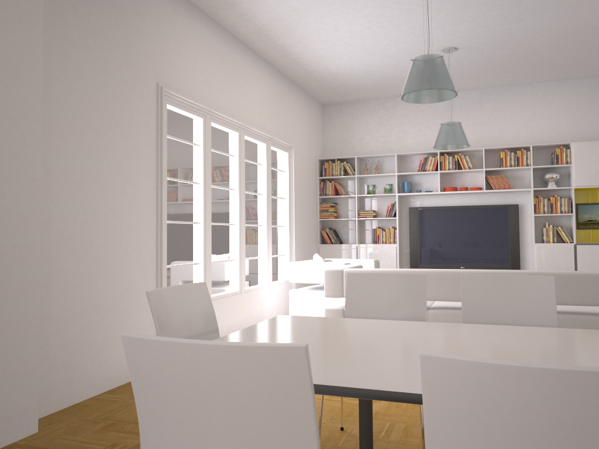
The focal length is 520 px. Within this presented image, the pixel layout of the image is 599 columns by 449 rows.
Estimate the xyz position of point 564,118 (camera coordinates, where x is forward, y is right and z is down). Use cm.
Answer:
(790, 404, -144)

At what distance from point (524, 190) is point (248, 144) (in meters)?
4.21

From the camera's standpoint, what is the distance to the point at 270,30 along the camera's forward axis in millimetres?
5911

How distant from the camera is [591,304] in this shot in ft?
13.1

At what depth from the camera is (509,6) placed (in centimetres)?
534

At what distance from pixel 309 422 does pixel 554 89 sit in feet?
27.0

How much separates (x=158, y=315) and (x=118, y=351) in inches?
83.5

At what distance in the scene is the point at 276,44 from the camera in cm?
635

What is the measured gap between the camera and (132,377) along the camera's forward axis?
126 centimetres

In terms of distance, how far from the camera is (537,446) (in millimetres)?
936

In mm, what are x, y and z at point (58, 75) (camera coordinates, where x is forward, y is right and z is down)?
(3546, -1646, -948)

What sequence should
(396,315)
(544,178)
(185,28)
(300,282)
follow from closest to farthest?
1. (396,315)
2. (185,28)
3. (300,282)
4. (544,178)

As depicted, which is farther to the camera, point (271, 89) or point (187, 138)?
point (271, 89)

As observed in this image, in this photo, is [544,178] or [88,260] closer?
[88,260]

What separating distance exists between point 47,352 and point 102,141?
156cm

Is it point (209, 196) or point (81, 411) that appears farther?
point (209, 196)

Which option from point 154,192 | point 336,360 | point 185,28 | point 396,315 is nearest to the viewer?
point 336,360

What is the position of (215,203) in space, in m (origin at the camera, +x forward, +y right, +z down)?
(5.63, -0.91, -0.11)

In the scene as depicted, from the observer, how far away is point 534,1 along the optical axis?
17.2 feet

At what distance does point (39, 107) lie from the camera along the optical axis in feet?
10.4

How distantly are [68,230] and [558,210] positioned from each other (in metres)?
6.73

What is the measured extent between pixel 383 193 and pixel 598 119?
11.1ft

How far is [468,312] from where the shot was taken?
2.84 metres
